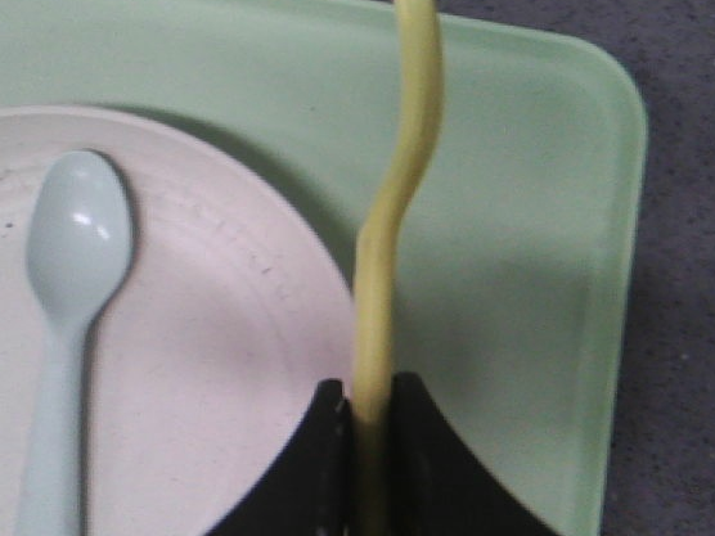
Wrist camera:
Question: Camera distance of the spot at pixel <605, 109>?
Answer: about 230 mm

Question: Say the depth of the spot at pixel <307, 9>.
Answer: about 222 mm

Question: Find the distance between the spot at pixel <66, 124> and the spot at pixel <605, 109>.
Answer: about 184 mm

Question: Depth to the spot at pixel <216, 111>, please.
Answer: about 221 mm

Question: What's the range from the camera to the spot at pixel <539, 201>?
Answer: about 230 mm

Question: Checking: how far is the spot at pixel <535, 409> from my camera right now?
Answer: about 225 mm

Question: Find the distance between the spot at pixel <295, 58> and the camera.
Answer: about 225 mm

